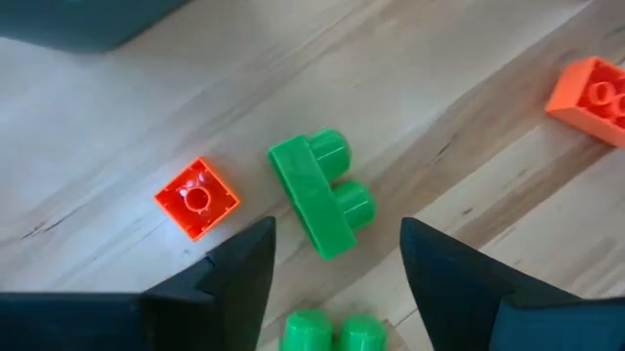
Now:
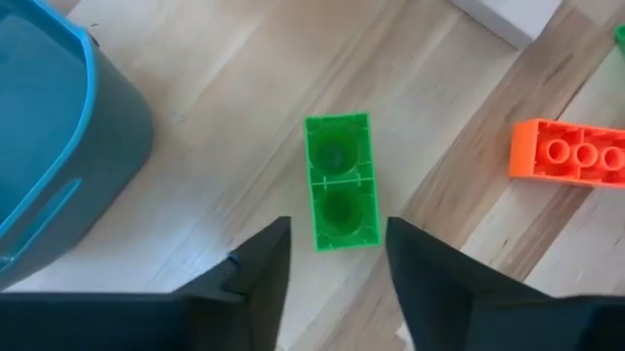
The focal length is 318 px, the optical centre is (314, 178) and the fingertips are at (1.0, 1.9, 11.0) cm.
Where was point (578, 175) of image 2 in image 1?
[614, 120]
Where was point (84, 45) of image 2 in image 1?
out of view
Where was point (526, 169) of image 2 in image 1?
[571, 101]
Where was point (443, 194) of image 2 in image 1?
[482, 110]
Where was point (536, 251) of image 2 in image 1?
[545, 190]
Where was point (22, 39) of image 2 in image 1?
out of view
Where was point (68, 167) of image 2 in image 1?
out of view
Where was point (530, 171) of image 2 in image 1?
[574, 103]
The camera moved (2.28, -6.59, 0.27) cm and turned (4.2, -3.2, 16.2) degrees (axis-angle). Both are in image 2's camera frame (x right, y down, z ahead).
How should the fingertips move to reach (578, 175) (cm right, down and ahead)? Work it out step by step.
In image 1: (614, 120)
Lens distortion: small
Corrected for the turn = (614, 120) rotated by (-4.2, 3.2, -16.2) degrees = (616, 55)
Disparity in y = 55 - 175 = -120 px
Pixels from centre = 55 - 178 = -123 px
Depth = (focal length × move down - pixels from centre × move ahead) / disparity = (318 × (-6.59) - (-123) × 0.27) / (-120) = (-2095.62 - (-33.21)) / (-120) = -2062.41 / (-120) = 17.2 cm
Right of the camera ≈ 14.5 cm
Down from the camera ≈ -0.2 cm
Offset = (right, down, depth) - fingertips = (14.5, -0.2, 17.2) - (1.0, 1.9, 11.0) = (13.5, -2.1, 6.2) cm
Would the fingertips close on that exact spot? no
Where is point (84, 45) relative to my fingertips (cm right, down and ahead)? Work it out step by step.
In image 1: out of view, so can't triangulate
Depth ≈ 10.2 cm
Right of the camera = (x - centre x) × depth / focal length = (84 - 314) × 10.2 / 318 = -7.4 cm
Down from the camera = (y - centre y) × depth / focal length = (45 - 178) × 10.2 / 318 = -4.3 cm
Offset = (right, down, depth) - fingertips = (-7.4, -4.3, 10.2) - (1.0, 1.9, 11.0) = (-8.4, -6.2, -0.8) cm
Would the fingertips close on that exact spot? no
